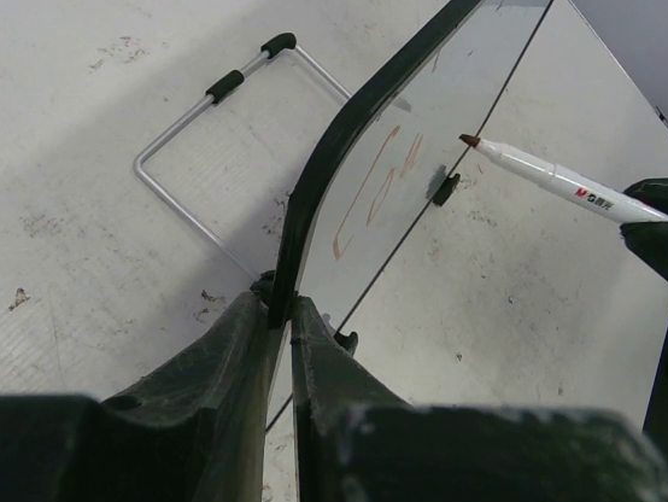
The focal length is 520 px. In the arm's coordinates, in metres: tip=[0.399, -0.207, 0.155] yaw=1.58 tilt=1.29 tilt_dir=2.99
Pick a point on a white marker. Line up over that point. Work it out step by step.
White marker: pixel (551, 176)
Spot straight below the gripper: (152, 365)
Offset right in the image ≈ 0.097 m
Offset up in the image ≈ 0.054 m
Image right, in the arm's axes = (cos(yaw), sin(yaw)) = (cos(1.58), sin(1.58)) = (-0.009, 1.000)
Image up, in the arm's axes = (-sin(yaw), cos(yaw)) = (-1.000, -0.009)
Move = offset right * image right + offset up * image up = 0.097 * (-0.009, 1.000) + 0.054 * (-1.000, -0.009) = (-0.055, 0.097) m
Target = tip + move = (0.399, -0.207) + (-0.055, 0.097) = (0.344, -0.110) m
Length of the move = sqrt((-0.055)^2 + 0.097^2) = 0.112 m
Lined up to begin with (within 0.02 m)? 0.112 >= 0.02, so no
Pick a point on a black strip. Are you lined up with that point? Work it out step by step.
Black strip: pixel (232, 80)
Spot straight below the gripper: (152, 365)
Offset right in the image ≈ 0.031 m
Offset up in the image ≈ 0.184 m
Image right, in the arm's axes = (cos(yaw), sin(yaw)) = (cos(1.58), sin(1.58)) = (-0.009, 1.000)
Image up, in the arm's axes = (-sin(yaw), cos(yaw)) = (-1.000, -0.009)
Move = offset right * image right + offset up * image up = 0.031 * (-0.009, 1.000) + 0.184 * (-1.000, -0.009) = (-0.184, 0.029) m
Target = tip + move = (0.399, -0.207) + (-0.184, 0.029) = (0.215, -0.178) m
Length of the move = sqrt((-0.184)^2 + 0.029^2) = 0.186 m
Lined up (within 0.02 m)? 0.186 >= 0.02, so no
